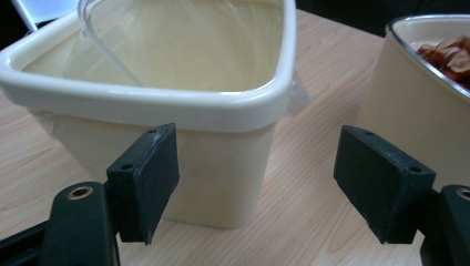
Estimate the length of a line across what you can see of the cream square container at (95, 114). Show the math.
True span ≈ 13.9 cm
Opposite edges: (32, 114), (284, 114)
Span in pixels = 284 − 32 = 252 px
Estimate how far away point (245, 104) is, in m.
0.105
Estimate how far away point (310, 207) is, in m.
0.227
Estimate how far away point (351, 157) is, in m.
0.093
